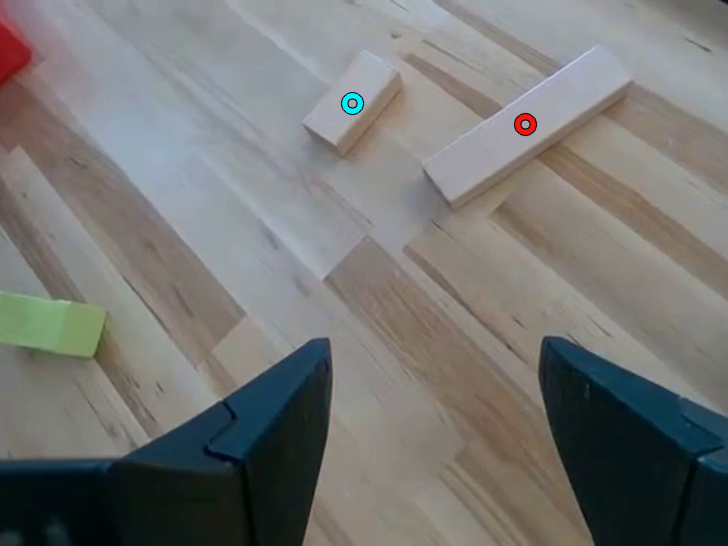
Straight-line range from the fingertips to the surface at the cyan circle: 22 centimeters.
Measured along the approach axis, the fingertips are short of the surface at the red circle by 19 centimeters.
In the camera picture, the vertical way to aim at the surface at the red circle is up.
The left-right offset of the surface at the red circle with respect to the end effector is 6 centimeters right.
